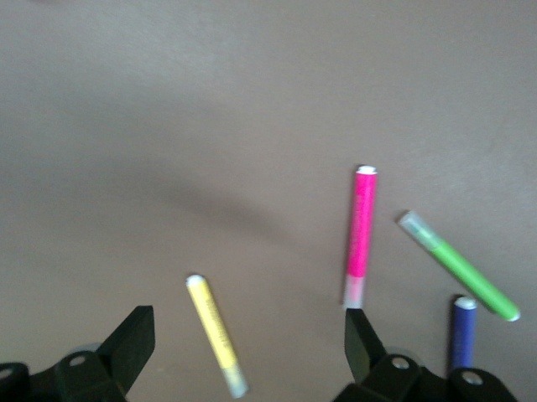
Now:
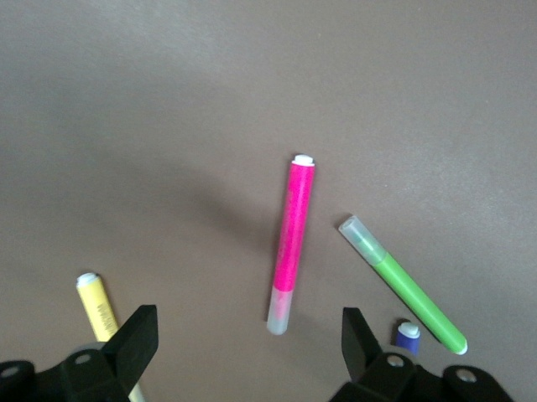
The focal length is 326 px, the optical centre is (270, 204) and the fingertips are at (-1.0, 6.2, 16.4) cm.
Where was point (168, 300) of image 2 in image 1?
[259, 293]
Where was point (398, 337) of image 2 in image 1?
[456, 310]
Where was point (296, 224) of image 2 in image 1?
[364, 221]
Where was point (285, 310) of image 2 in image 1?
[359, 293]
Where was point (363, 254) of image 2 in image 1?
[421, 242]
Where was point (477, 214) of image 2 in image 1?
[516, 201]
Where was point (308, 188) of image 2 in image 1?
[373, 192]
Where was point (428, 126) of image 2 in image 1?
[467, 133]
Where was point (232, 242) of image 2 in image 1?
[310, 240]
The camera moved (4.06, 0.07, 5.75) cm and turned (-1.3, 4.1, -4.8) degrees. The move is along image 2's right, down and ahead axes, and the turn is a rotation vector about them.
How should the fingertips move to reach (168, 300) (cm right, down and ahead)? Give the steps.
In image 1: (259, 293)
Lens distortion: small
Without the rotation = (259, 293) rotated by (1.3, -4.1, 4.8) degrees = (229, 283)
Parallax in x = 229 - 168 = 61 px
Pixels from centre = 229 - 270 = -41 px
Depth = (focal length * move right - pixels from centre * move ahead) / parallax = (326 * 4.06 - (-41) * 5.75) / 61 = (1323.56 - (-235.75)) / 61 = 1559.31 / 61 = 25.6 cm
Right of the camera = (x - centre x) * depth / focal length = (168 - 270) * 25.6 / 326 = -8.0 cm
Down from the camera = (y - centre y) * depth / focal length = (300 - 204) * 25.6 / 326 = 7.5 cm
Offset = (right, down, depth) - fingertips = (-8.0, 7.5, 25.6) - (-1.0, 6.2, 16.4) = (-7.0, 1.3, 9.2) cm
Between the fingers? no
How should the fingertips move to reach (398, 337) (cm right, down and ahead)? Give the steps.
In image 1: (456, 310)
Lens distortion: small
Without the rotation = (456, 310) rotated by (1.3, -4.1, 4.8) degrees = (416, 312)
Parallax in y = 312 - 337 = -25 px
Pixels from centre = 312 - 204 = 108 px
Depth = (focal length * move down - pixels from centre * move ahead) / parallax = (326 * 0.07 - 108 * 5.75) / (-25) = (22.82 - 621) / (-25) = -598.18 / (-25) = 23.9 cm
Right of the camera ~ 9.5 cm
Down from the camera ~ 9.9 cm
Offset = (right, down, depth) - fingertips = (9.5, 9.9, 23.9) - (-1.0, 6.2, 16.4) = (10.5, 3.7, 7.5) cm
Between the fingers? no
